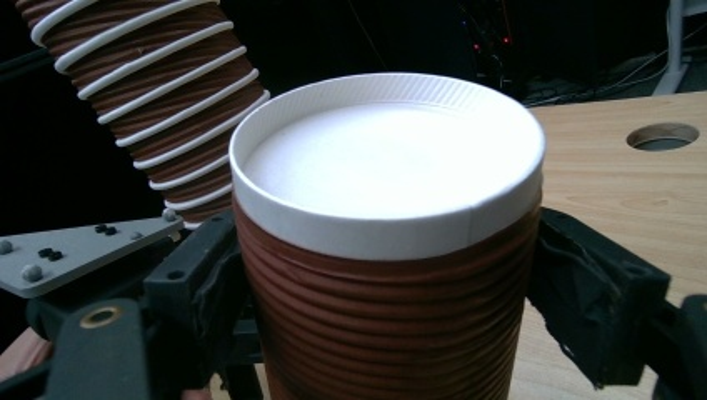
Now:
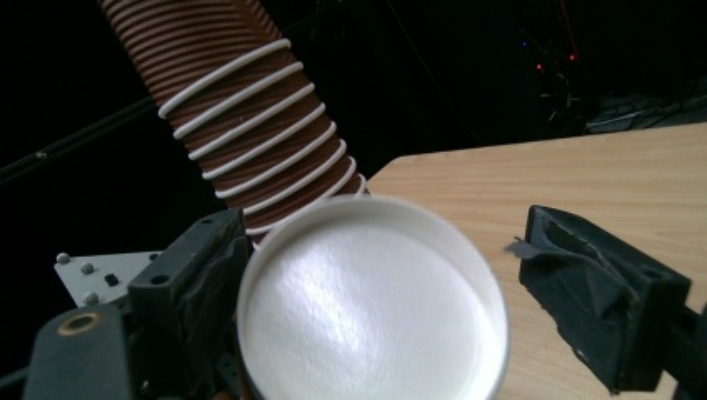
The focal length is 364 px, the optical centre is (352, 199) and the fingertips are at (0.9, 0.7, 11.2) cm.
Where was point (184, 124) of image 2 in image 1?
[67, 51]
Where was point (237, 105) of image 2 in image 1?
[135, 33]
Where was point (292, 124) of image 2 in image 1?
[205, 62]
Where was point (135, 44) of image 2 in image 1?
out of view
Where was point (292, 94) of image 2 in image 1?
[204, 28]
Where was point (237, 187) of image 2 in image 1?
[138, 133]
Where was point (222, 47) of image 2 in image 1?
out of view
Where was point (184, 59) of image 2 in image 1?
out of view
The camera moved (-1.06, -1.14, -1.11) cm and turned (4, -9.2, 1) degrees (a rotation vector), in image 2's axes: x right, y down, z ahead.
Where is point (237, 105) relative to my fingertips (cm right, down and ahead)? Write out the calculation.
In image 1: (135, 33)
Lens distortion: small
With the camera's turn undone = (135, 33) rotated by (-4, 9.2, -1) degrees = (210, 77)
Parallax in y = 77 - 105 = -28 px
Pixels from centre = 77 - 199 = -122 px
Depth = (focal length * move down - pixels from centre * move ahead) / parallax = (364 * (-1.14) - (-122) * (-1.11)) / (-28) = (-414.96 - 135.42) / (-28) = -550.38 / (-28) = 19.7 cm
Right of the camera = (x - centre x) * depth / focal length = (237 - 352) * 19.7 / 364 = -6.2 cm
Down from the camera = (y - centre y) * depth / focal length = (105 - 199) * 19.7 / 364 = -5.1 cm
From the fingertips = (right, down, depth) - fingertips = (-6.2, -5.1, 19.7) - (0.9, 0.7, 11.2) = (-7.1, -5.8, 8.5) cm
Between the fingers? no
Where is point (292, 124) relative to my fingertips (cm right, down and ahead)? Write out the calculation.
In image 1: (205, 62)
Lens distortion: small
With the camera's turn undone = (205, 62) rotated by (-4, 9.2, -1) degrees = (270, 98)
Parallax in y = 98 - 124 = -26 px
Pixels from centre = 98 - 199 = -101 px
Depth = (focal length * move down - pixels from centre * move ahead) / parallax = (364 * (-1.14) - (-101) * (-1.11)) / (-26) = (-414.96 - 112.11) / (-26) = -527.07 / (-26) = 20.3 cm
Right of the camera = (x - centre x) * depth / focal length = (292 - 352) * 20.3 / 364 = -3.3 cm
Down from the camera = (y - centre y) * depth / focal length = (124 - 199) * 20.3 / 364 = -4.2 cm
From the fingertips = (right, down, depth) - fingertips = (-3.3, -4.2, 20.3) - (0.9, 0.7, 11.2) = (-4.2, -4.9, 9.1) cm
Between the fingers? no
